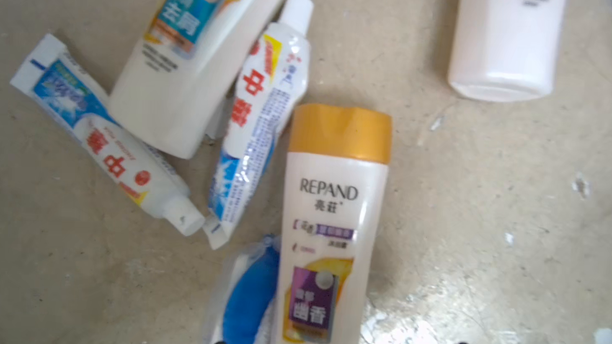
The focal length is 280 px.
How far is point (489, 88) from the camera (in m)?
0.108
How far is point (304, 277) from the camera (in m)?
0.110
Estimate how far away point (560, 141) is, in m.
0.126
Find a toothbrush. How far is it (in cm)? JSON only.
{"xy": [245, 301], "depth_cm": 12.1}
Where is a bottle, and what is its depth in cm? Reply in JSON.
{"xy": [331, 214], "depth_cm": 10.8}
